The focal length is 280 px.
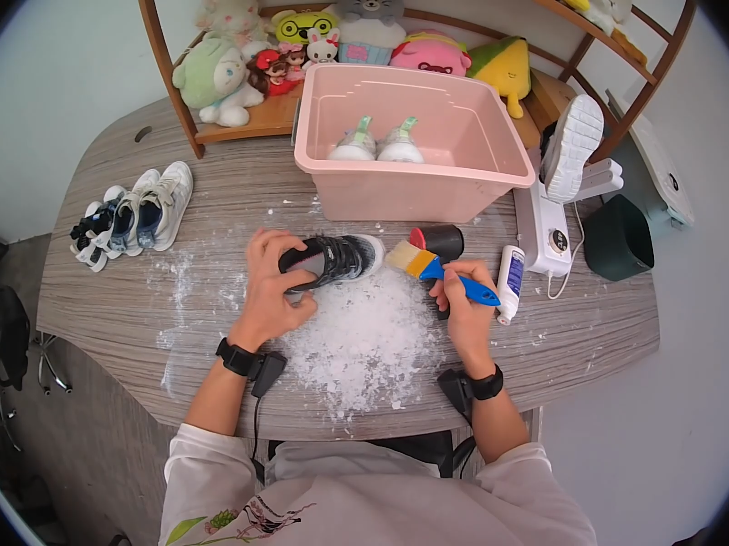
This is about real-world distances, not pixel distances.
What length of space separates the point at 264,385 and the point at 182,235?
0.31 m

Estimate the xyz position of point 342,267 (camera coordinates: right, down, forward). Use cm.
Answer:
(-3.0, -0.7, 37.5)

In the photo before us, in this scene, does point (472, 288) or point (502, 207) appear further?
point (502, 207)

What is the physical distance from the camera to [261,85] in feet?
1.57

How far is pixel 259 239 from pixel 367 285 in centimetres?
18.5

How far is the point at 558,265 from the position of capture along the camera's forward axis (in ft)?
1.40

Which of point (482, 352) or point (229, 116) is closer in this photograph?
point (482, 352)

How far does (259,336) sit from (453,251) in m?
0.31

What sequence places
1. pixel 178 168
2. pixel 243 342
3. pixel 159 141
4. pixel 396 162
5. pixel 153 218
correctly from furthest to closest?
pixel 159 141 > pixel 178 168 > pixel 153 218 > pixel 243 342 > pixel 396 162

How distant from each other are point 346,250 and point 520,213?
0.37 meters

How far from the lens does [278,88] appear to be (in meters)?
0.49

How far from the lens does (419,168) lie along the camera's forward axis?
305 mm

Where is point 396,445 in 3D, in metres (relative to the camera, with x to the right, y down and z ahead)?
(0.065, 0.341, 0.474)

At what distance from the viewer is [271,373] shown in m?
0.36

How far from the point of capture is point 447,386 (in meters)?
0.37

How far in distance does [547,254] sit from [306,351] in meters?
0.44

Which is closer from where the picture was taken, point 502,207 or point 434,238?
point 434,238

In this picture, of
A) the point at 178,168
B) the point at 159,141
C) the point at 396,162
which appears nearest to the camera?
the point at 396,162

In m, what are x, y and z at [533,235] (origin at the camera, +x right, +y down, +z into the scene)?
(0.309, -0.068, 0.443)

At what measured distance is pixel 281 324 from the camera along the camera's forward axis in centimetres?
33.4

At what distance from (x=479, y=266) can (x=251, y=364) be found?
1.076 ft

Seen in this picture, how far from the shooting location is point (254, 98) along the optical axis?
0.47 metres

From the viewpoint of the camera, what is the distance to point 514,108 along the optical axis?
0.54 m
